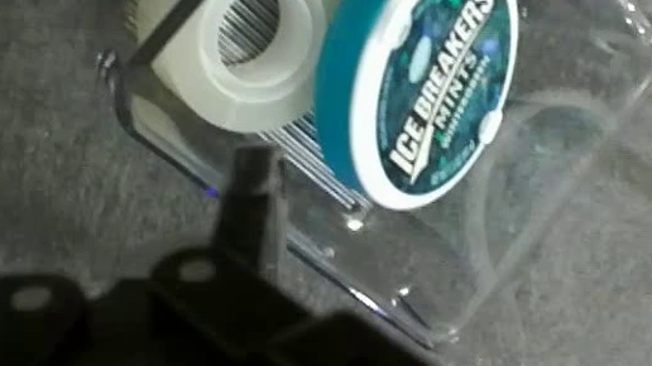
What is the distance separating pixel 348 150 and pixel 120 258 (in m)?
0.075

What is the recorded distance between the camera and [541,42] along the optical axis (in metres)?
0.316

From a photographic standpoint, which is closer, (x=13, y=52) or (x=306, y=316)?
(x=306, y=316)

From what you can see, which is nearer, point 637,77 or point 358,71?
point 358,71

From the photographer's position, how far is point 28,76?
0.242m

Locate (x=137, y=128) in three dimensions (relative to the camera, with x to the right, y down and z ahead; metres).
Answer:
(-0.051, -0.015, 0.252)

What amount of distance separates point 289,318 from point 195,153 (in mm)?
162

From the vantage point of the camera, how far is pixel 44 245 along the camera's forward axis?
260 mm

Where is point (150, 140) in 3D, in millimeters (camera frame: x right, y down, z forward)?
(-48, -12, 258)

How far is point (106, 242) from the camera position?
10.61 inches

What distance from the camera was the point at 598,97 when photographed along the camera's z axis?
33.9 cm

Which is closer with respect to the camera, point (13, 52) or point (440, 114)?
point (13, 52)

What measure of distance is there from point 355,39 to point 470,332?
0.152m

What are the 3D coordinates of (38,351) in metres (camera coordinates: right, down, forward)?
(-0.031, 0.018, 0.103)

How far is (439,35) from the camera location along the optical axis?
25.8 cm

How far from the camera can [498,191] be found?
332mm

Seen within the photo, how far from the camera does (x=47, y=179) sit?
0.256 metres

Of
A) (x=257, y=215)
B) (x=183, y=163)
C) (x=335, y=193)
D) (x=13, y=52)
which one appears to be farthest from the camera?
(x=335, y=193)

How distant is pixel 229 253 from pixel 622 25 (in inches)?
9.77

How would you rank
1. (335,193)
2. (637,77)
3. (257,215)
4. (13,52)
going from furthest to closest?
(637,77) > (335,193) > (13,52) > (257,215)

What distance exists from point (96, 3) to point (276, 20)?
2.02 inches

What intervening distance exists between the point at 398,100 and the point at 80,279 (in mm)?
103

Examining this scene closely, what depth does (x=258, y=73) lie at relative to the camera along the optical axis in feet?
0.859
